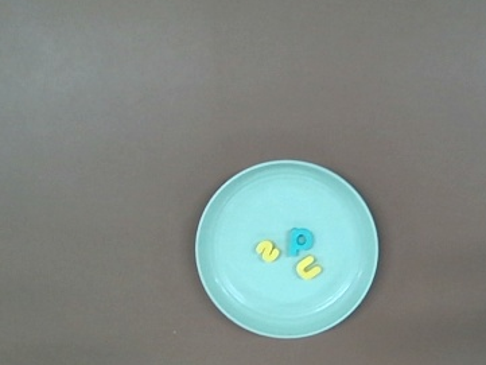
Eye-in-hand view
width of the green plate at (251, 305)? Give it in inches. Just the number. 7.9
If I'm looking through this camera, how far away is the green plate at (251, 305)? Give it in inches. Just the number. 23.6
